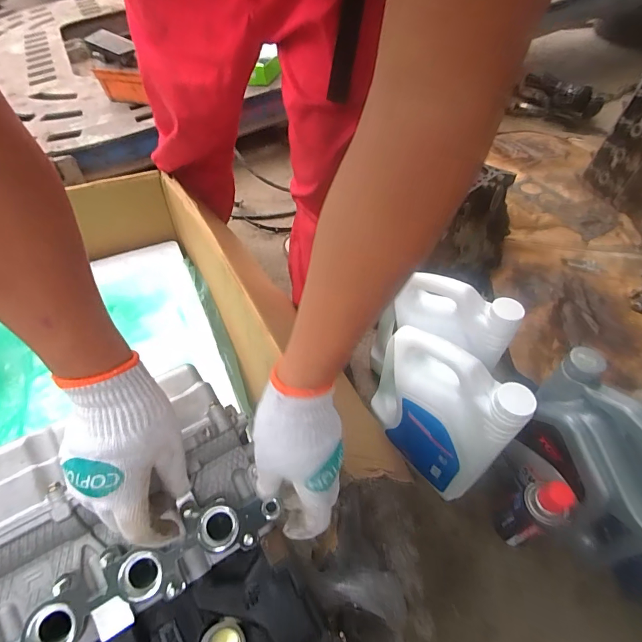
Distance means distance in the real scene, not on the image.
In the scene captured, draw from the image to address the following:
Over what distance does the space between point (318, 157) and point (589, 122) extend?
1853mm

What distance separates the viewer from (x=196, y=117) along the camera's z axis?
1.874ft

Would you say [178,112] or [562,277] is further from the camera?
[562,277]

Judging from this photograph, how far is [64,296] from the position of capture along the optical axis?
0.283 meters

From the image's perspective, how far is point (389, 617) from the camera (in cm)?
46.9

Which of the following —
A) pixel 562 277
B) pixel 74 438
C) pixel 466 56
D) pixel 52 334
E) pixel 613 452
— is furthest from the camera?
pixel 562 277

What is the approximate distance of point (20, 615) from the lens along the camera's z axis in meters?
0.341

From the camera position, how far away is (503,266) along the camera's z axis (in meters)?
1.061

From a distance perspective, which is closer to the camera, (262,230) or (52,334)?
(52,334)

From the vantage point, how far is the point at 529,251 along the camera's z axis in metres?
1.118

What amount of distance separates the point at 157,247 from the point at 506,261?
0.889 meters

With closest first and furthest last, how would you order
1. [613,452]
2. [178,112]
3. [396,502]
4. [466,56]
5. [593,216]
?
[466,56] → [613,452] → [178,112] → [396,502] → [593,216]

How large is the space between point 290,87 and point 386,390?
49.0cm

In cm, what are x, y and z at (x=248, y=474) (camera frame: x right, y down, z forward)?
(-7.7, 16.4, 41.7)

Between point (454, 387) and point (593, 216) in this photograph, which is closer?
point (454, 387)

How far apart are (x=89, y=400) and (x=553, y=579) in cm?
68.7

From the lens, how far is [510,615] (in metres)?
0.574

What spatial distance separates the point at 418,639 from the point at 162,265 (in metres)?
0.781

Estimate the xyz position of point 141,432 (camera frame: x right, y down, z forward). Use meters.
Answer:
(-0.145, 0.090, 0.316)

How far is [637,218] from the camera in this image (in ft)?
4.242

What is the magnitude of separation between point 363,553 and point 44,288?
52.6 cm

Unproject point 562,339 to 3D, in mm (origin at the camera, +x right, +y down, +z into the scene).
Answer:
(542, 41, 880)

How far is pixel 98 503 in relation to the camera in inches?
12.42
